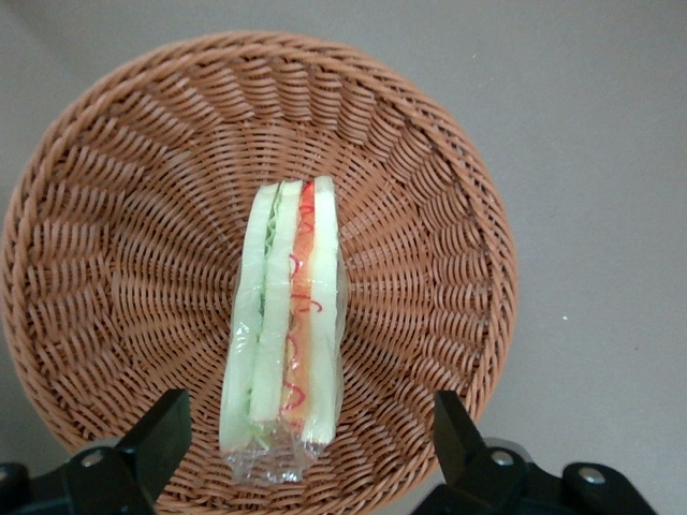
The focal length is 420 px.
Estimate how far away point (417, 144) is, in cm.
23.9
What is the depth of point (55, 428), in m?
0.242
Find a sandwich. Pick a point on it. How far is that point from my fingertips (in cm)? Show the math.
Where the fingertips would meet: pixel (315, 396), depth ≈ 16.3 cm
Sandwich: pixel (284, 321), depth ≈ 18.8 cm
Forward = object depth − fingertip depth = 18.8 − 16.3 = 2.5 cm
Right of the fingertips ≈ -1.6 cm
Down from the fingertips ≈ -2.6 cm
Total distance = √(forward² + right² + down²) = √(2.5² + (-1.6)² + (-2.6)²) = 3.9 cm
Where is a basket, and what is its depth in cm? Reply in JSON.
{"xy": [430, 216], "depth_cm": 26.8}
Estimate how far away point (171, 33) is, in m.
0.265
